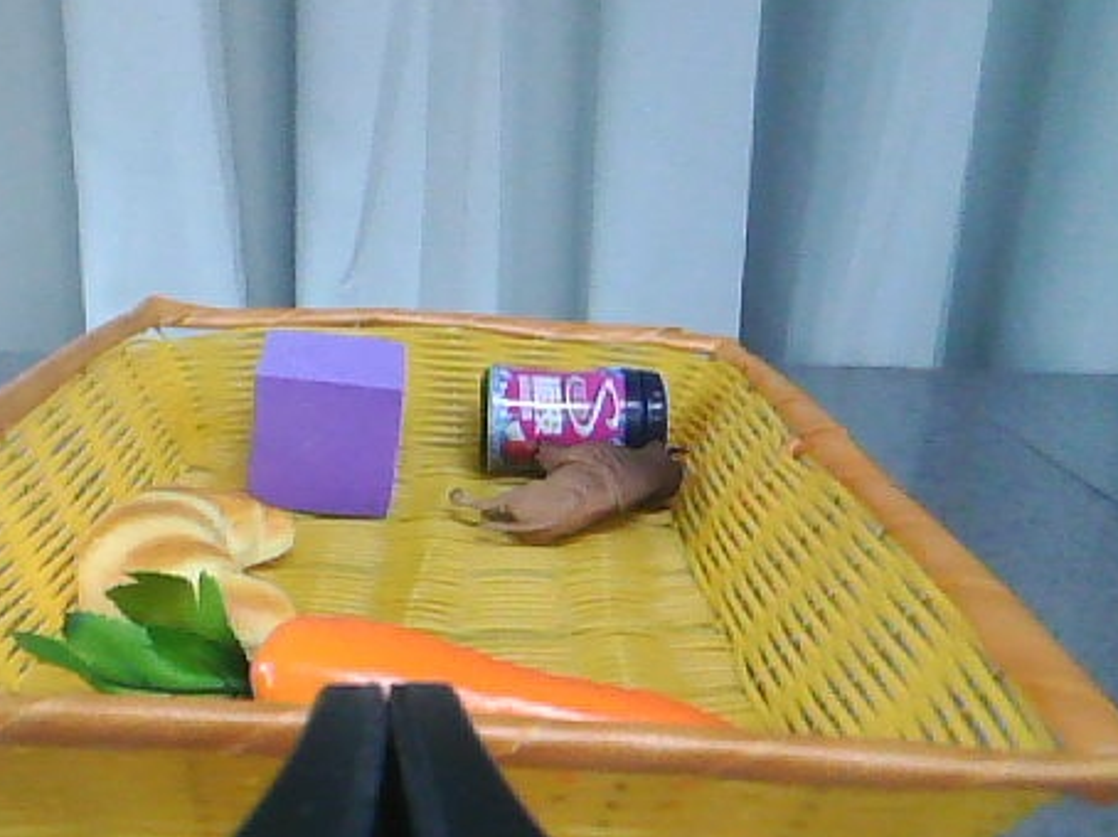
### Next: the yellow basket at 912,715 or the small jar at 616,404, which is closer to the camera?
the yellow basket

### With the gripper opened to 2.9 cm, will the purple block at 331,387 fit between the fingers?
no

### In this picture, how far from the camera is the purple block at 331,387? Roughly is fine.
about 47 cm

